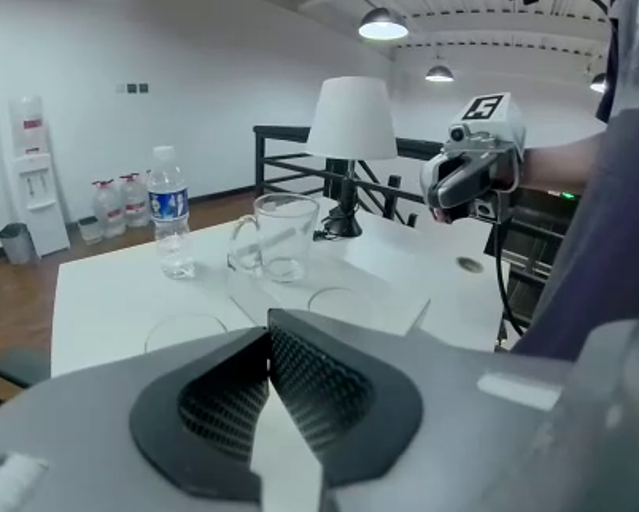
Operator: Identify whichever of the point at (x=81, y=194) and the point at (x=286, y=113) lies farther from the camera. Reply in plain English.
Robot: The point at (x=286, y=113) is the more distant one.
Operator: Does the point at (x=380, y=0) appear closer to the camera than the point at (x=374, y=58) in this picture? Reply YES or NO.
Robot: YES
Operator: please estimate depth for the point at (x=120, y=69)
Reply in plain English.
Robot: About 4.0 feet from the camera.
